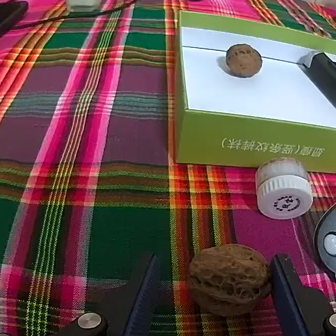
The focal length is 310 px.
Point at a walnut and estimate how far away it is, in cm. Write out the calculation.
Pixel: (230, 279)
Edges: (187, 281), (269, 279)
Apparent span = sqrt((269 - 187)^2 + (281 - 279)^2) = 82 px
Actual span ≈ 3.0 cm
Depth = focal length * actual span / apparent span = 310 * 3.0 / 82 = 11.3 cm
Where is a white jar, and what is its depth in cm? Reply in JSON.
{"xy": [281, 193], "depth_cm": 13.9}
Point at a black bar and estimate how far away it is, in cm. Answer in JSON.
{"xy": [335, 81], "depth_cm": 23.7}
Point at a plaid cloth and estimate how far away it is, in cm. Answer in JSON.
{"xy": [13, 193], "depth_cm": 13.3}
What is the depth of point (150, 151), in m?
0.168
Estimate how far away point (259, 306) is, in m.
0.123
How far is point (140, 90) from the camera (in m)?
0.204
